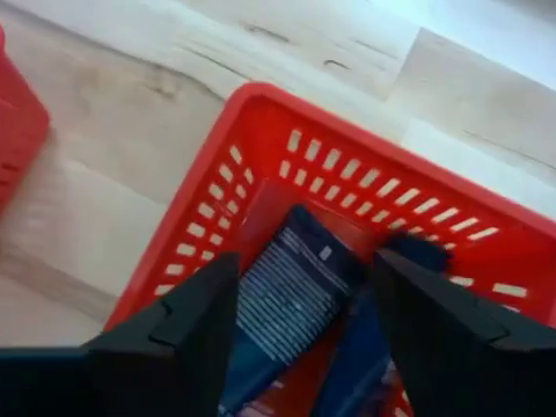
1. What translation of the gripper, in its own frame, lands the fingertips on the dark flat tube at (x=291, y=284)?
0.5 cm to the left, 2.5 cm down and 3.4 cm forward to reach the dark flat tube at (x=291, y=284).
